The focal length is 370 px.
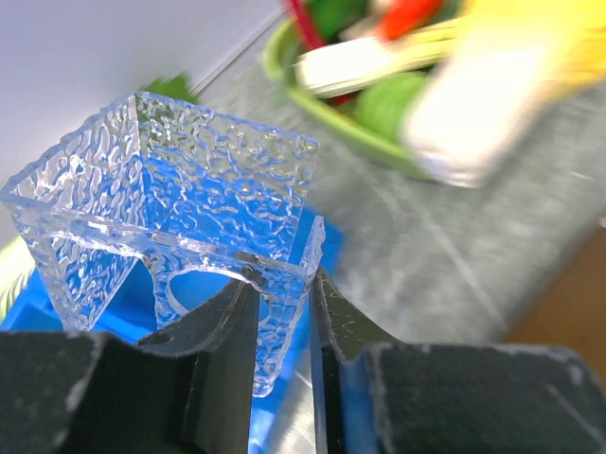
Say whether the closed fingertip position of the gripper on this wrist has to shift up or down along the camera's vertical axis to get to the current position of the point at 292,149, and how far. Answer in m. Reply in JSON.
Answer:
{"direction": "up", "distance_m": 0.057}

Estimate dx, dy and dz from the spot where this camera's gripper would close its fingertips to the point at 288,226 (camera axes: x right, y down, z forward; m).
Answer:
(-0.002, -0.019, 0.059)

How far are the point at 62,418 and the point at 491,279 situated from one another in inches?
15.23

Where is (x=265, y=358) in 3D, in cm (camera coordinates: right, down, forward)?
(-1.6, 5.7, 16.1)

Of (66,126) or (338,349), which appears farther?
(66,126)

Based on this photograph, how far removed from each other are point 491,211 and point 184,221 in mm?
315

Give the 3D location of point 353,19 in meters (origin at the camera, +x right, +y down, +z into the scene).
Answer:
(0.059, -0.239, 0.418)

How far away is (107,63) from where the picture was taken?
429 mm

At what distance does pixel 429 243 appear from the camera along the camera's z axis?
0.383 m

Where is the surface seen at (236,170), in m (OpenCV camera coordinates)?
(-0.033, -0.030, 0.189)

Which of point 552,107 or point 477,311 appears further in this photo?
point 552,107

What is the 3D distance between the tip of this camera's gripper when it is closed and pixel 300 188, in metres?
0.060

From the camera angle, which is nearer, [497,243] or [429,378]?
[429,378]

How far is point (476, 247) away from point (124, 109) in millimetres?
337

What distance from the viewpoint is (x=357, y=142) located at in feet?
1.249

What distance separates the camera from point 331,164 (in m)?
0.440

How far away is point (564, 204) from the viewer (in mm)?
369

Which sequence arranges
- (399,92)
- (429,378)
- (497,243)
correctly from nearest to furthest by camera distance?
1. (429,378)
2. (399,92)
3. (497,243)

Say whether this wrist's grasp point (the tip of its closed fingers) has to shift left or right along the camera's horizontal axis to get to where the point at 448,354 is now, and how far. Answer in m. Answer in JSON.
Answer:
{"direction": "right", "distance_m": 0.019}

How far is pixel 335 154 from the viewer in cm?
44.4

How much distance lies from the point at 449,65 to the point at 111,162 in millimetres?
254

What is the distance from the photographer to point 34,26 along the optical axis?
0.358 m

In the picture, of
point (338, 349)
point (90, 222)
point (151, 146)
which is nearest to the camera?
point (338, 349)

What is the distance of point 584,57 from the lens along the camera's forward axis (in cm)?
27.5

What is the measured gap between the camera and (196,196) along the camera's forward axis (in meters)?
0.198

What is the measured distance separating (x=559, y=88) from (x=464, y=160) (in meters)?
0.105

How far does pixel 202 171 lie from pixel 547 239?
0.341 meters
